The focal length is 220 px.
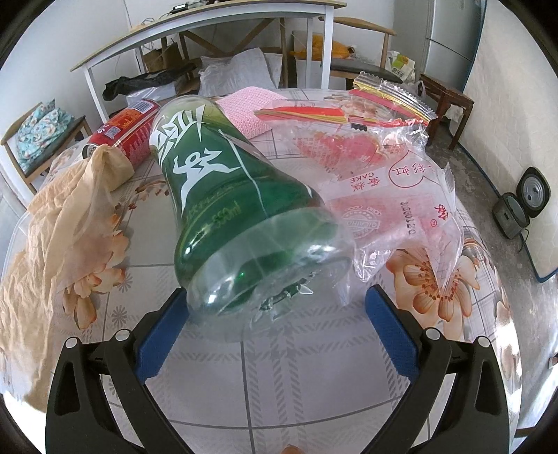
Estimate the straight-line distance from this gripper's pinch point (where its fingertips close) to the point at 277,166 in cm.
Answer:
10.7

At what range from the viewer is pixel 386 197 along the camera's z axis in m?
0.106

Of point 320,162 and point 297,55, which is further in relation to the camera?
point 297,55

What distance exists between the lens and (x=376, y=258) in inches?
4.00

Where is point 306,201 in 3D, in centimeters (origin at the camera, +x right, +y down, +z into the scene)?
(0.9, -0.9, 7.0)

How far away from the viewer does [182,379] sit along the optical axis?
0.087 meters

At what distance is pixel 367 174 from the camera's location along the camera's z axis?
12.4 centimetres

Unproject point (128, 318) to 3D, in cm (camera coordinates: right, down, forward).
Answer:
(-9.5, 5.6, 10.4)

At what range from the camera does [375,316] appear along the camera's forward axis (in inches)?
3.61

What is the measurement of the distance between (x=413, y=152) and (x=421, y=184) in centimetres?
3.6

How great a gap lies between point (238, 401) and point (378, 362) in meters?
0.077

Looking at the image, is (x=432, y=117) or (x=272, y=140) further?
(x=272, y=140)

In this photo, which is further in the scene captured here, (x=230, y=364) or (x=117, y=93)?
(x=117, y=93)

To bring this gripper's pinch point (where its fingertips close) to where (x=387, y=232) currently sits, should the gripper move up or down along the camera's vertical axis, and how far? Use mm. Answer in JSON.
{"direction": "up", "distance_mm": 36}

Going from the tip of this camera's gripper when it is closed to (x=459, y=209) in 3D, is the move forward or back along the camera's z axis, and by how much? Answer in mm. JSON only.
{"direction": "forward", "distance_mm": 24}

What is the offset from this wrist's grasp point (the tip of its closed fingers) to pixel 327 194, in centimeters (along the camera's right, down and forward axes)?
(3.1, -5.9, 0.4)

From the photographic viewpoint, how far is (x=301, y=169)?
180 millimetres

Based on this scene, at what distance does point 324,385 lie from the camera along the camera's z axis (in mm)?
87

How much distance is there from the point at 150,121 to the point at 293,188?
21.6 cm

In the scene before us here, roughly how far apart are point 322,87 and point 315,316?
889 mm

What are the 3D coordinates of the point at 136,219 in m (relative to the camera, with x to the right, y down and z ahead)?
(-0.119, -0.009, 0.151)

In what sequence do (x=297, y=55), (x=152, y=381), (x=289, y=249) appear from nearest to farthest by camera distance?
(x=289, y=249)
(x=152, y=381)
(x=297, y=55)

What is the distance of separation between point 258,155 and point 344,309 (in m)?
0.092

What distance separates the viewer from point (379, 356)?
94 mm

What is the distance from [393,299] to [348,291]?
1.42 inches

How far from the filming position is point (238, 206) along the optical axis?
6.4cm

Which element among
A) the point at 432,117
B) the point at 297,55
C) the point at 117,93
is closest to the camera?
the point at 432,117
